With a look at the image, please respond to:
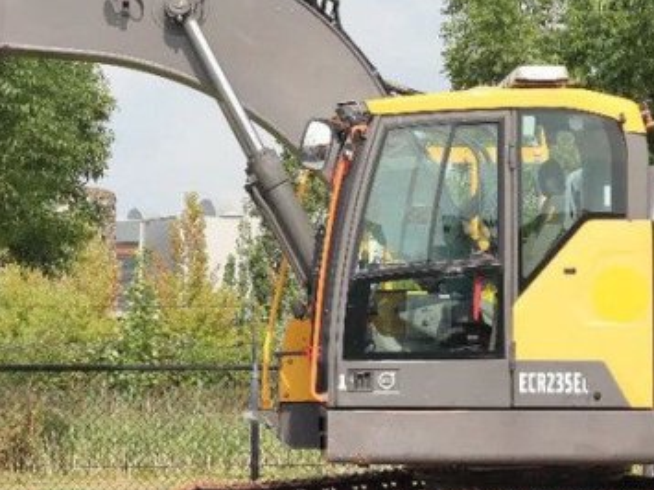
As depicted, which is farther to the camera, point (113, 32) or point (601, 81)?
point (601, 81)

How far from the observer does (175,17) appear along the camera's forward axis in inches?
496

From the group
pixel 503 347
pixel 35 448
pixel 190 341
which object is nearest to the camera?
pixel 503 347

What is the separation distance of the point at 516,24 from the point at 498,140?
2522 cm

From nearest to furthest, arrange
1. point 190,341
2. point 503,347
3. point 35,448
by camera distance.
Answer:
point 503,347, point 35,448, point 190,341

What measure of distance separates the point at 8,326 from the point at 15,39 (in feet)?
92.8

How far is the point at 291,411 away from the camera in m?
12.2

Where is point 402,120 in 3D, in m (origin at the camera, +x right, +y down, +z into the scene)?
(0.42, -0.69, 11.68)

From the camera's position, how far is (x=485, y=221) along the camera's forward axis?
11475mm

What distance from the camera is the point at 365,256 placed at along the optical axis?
37.9ft

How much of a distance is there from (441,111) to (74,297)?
34032 millimetres

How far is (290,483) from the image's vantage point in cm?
1238

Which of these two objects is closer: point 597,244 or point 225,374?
point 597,244

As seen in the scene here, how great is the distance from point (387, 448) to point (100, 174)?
926 cm

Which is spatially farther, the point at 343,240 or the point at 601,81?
the point at 601,81

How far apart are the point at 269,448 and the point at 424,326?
6.50 m

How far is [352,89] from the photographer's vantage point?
12733 millimetres

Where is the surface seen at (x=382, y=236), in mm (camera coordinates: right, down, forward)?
(301, -46, 11571)

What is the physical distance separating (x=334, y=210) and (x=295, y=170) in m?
12.0

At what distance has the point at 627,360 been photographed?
11.5m

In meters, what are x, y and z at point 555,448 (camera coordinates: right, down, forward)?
(1.23, 1.10, 11.49)

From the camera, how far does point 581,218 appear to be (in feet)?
37.9

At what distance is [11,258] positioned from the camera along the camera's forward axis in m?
20.7
